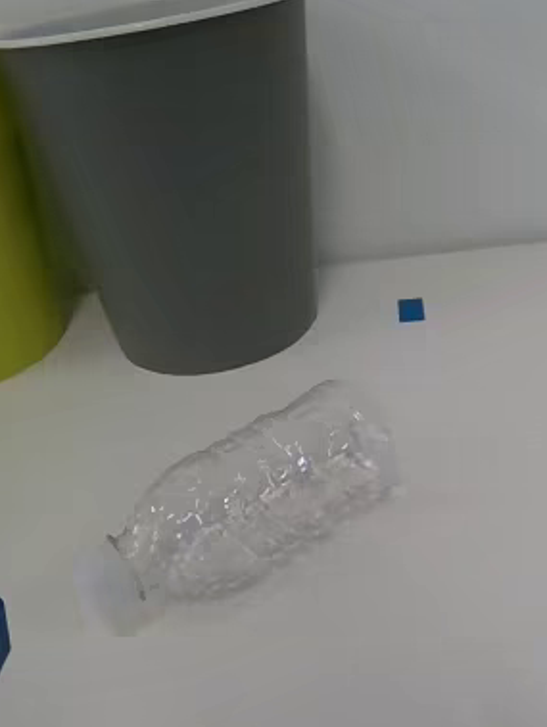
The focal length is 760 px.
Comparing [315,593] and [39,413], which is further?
[39,413]

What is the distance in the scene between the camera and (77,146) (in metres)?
0.45

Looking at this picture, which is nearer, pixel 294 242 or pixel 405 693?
pixel 405 693

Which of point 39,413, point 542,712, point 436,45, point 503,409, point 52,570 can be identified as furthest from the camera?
point 436,45

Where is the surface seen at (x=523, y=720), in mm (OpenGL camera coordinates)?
(94, -134, -275)

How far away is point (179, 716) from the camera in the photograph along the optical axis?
0.30 meters

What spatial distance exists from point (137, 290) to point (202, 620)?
0.791 ft

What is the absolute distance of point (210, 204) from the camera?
470 mm

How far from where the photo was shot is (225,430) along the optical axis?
47.2 cm

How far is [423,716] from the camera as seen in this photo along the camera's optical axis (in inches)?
11.12

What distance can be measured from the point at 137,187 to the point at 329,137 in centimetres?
22.4

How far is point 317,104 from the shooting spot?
2.016ft

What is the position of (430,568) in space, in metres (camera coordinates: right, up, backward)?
(0.073, -0.096, -0.347)

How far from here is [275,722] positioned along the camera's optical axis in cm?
29.0

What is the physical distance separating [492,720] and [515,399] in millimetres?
219

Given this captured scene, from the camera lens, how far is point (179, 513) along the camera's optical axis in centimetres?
33.9

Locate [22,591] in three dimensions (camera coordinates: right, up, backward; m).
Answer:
(-0.126, -0.114, -0.372)

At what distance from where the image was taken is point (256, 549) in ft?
1.21

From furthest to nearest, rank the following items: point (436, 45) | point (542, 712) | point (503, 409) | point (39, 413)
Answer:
point (436, 45) → point (39, 413) → point (503, 409) → point (542, 712)

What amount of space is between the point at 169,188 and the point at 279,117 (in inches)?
3.21

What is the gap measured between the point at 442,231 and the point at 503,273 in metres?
0.08

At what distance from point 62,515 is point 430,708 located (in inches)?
9.09

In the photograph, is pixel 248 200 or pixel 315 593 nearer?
pixel 315 593
